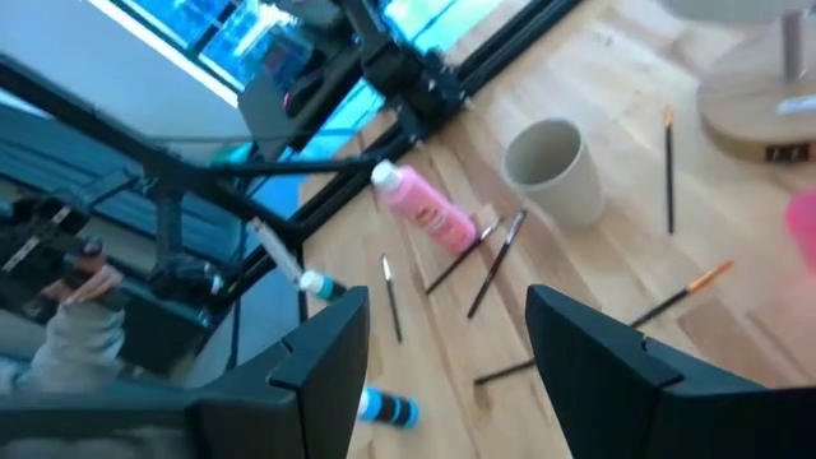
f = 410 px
[request] A hand reaching in from which edge of the photo is less likely to knock the thin dark paintbrush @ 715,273, left or right?
[reply] Left
[request] To group a napkin with the thin dark paintbrush, which side of the photo, left or right, should it be placed on?
[reply] Right
[request] Scanning this photo from top to bottom, which do you reach first, the pink bottle @ 403,189 or the thin dark paintbrush?
[reply] The pink bottle
[request] A scan reads the image's pixels row by row starting from the top. Which does it reach first, the thin dark paintbrush or the pink bottle @ 403,189?
[reply] The pink bottle
